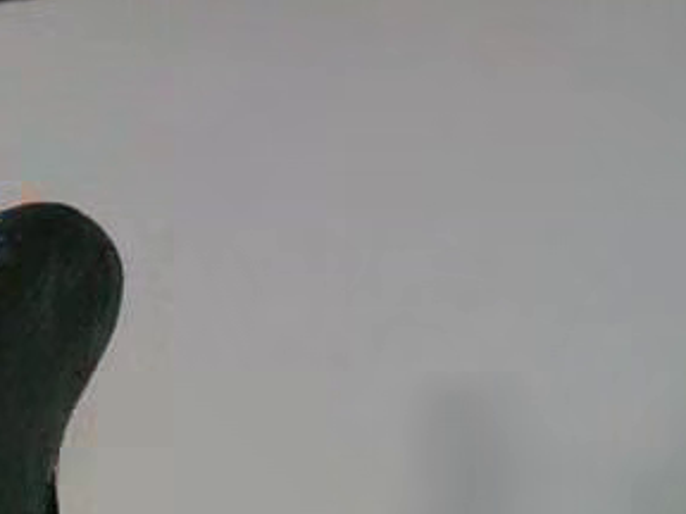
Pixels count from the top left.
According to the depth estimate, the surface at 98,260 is 9.7 cm from the camera.
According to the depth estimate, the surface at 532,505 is 24.9 cm from the camera.
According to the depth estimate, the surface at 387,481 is 26.0 cm from the camera.
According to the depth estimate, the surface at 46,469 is 8.6 cm from the camera.
